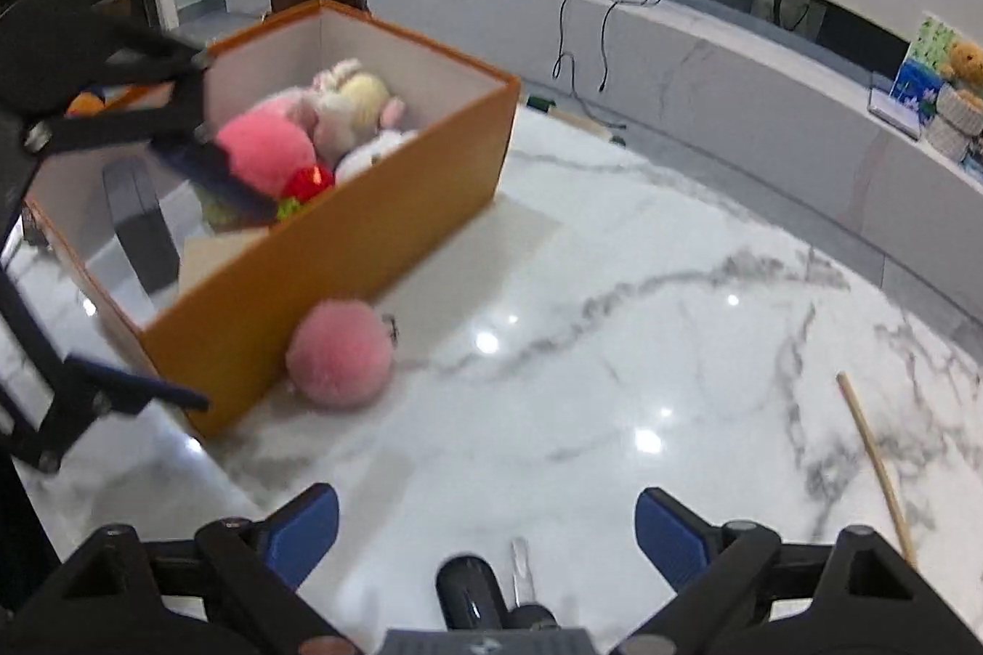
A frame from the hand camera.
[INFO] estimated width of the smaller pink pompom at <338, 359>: 61 mm.
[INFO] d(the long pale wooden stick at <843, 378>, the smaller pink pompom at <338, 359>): 345 mm.
